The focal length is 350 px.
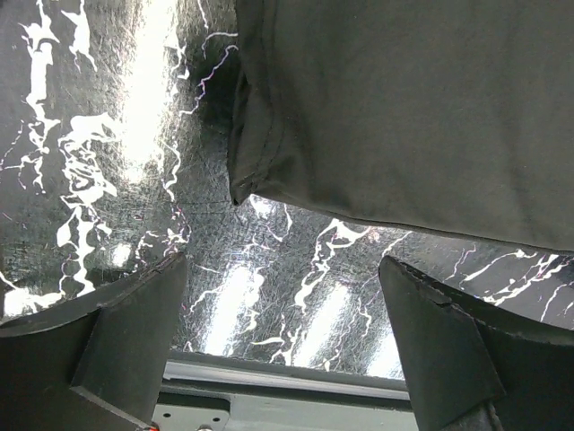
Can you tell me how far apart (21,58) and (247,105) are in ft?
0.31

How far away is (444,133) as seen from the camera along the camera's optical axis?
7.14 inches

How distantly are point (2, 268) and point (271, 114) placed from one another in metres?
0.18

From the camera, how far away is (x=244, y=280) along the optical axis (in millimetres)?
223

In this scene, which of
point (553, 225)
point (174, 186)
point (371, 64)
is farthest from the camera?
point (553, 225)

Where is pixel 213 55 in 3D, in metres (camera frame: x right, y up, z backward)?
(-0.033, 0.071, -0.151)

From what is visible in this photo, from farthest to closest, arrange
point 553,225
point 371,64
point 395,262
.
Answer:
point 553,225
point 371,64
point 395,262

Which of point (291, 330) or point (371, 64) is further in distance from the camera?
point (291, 330)

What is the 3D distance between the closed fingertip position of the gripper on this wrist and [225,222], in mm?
61

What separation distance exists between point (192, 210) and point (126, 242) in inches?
1.75

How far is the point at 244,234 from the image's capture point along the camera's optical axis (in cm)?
20.3

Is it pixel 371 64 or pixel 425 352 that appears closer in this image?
pixel 425 352

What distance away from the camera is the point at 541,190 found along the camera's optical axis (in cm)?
20.6

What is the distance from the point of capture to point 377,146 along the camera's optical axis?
0.596 ft

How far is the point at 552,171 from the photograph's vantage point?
201 mm

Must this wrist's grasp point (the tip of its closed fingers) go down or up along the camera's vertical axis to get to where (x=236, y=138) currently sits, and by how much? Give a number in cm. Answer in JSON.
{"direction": "up", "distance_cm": 5.7}

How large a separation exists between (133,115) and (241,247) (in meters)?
0.09

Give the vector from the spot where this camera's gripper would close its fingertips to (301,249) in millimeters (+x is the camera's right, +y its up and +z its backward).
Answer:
(10, 1, -64)

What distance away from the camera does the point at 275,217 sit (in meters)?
0.20

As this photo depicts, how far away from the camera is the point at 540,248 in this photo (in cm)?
22.8

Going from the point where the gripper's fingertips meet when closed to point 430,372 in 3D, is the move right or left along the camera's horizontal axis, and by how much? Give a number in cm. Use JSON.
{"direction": "right", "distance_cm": 4.3}

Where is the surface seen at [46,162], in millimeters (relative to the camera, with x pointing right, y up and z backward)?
(-118, 28, -168)

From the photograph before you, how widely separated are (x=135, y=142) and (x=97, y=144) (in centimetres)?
1.8

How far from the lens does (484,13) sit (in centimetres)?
15.3

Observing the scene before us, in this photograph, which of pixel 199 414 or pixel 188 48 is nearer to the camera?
pixel 188 48

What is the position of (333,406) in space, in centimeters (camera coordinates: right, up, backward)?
(4.0, -16.8, -31.1)

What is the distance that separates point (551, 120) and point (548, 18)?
5.2 cm
